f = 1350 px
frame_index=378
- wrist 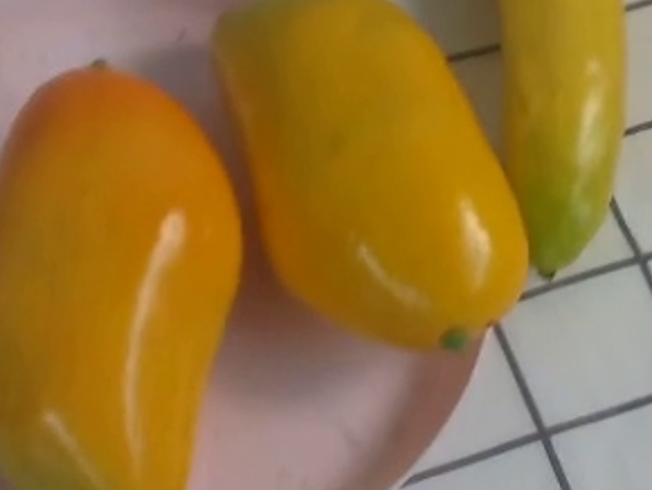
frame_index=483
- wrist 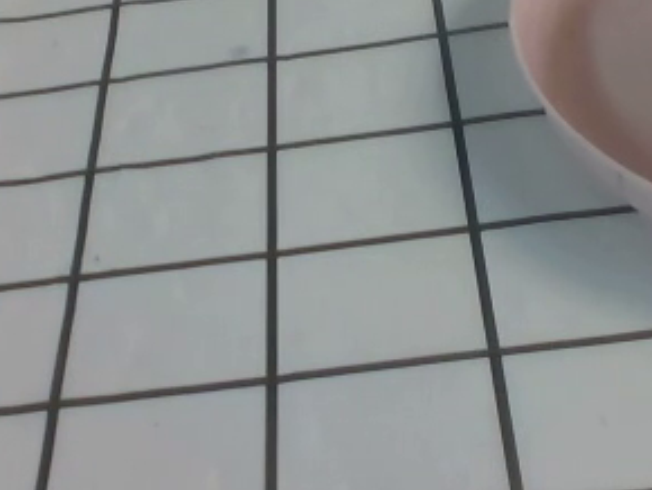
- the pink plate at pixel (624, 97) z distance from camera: 33.2 cm
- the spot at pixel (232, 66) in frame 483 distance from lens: 37.6 cm
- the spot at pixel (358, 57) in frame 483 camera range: 36.9 cm
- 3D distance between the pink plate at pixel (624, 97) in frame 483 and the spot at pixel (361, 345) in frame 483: 9.6 cm
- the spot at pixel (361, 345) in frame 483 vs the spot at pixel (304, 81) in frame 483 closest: the spot at pixel (361, 345) in frame 483
